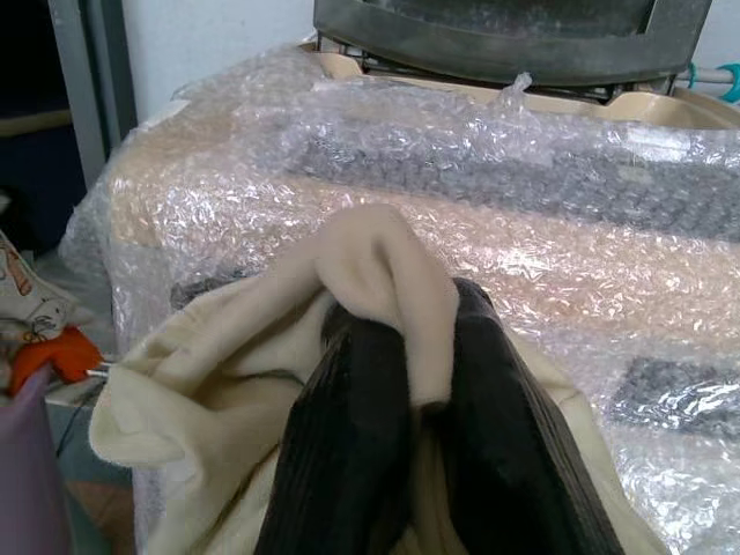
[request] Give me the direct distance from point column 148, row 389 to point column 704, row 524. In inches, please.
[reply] 13.2 in
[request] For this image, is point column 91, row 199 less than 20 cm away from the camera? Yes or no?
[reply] No
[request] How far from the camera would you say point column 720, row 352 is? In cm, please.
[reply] 24.9 cm or so.
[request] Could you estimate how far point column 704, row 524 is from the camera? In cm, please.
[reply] Maybe 27.9 cm.
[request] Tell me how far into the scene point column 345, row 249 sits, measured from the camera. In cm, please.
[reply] 7.5 cm, roughly.
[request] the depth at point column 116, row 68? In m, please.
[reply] I'd say 0.773 m.
